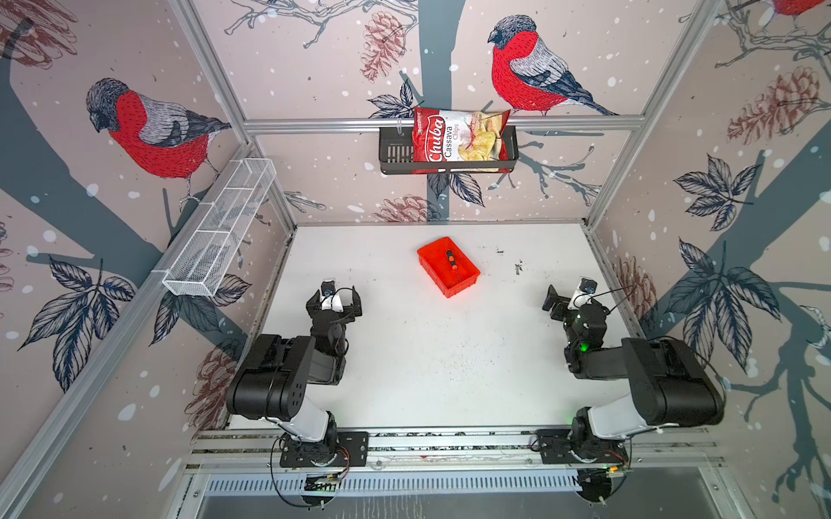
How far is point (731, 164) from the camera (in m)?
0.687
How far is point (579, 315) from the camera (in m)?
0.722
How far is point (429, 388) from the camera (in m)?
0.853
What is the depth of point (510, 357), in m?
0.906
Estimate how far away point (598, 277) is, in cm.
107.9
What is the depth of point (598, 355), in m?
0.645
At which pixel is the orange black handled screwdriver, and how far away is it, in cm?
(450, 256), 109.8 cm
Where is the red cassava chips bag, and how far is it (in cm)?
(439, 135), 89.1 cm
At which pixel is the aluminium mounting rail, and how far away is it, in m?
(677, 447), 0.756 m
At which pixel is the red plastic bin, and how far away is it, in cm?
(433, 259), 108.8 cm
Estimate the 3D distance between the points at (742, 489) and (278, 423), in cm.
99.3
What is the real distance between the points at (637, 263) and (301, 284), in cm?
110.7
